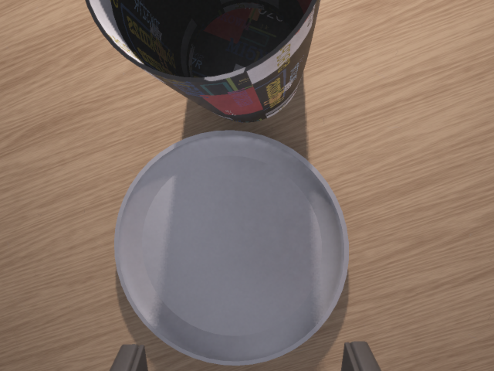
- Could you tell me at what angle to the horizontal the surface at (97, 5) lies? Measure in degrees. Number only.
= 90
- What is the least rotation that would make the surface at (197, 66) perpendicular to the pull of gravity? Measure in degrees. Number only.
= 0
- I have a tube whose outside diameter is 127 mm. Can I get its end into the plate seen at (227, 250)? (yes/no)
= yes
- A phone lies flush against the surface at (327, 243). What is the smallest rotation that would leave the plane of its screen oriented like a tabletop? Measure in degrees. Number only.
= 26
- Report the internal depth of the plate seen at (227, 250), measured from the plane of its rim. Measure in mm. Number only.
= 14
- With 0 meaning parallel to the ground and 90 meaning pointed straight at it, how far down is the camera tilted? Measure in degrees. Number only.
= 83
